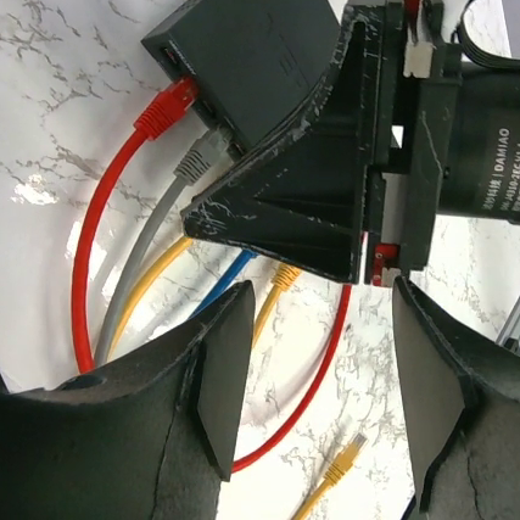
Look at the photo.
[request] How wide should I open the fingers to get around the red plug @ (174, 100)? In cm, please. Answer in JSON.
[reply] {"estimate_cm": 1.5}
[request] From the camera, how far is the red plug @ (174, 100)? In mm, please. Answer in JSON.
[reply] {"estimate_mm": 220}
